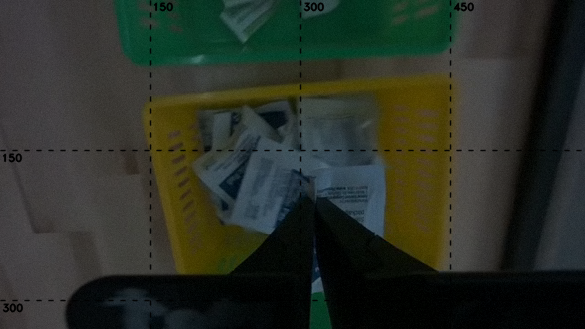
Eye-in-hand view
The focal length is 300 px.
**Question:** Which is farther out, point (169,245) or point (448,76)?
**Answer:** point (169,245)

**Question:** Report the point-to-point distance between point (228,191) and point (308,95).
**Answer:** around 7.2 cm

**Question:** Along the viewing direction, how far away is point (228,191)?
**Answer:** around 17.4 cm

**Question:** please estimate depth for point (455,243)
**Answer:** around 23.1 cm

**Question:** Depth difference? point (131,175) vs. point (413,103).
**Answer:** around 4.0 cm

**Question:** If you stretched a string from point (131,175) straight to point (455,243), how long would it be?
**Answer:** around 25.0 cm

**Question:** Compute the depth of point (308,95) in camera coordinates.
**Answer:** around 15.4 cm

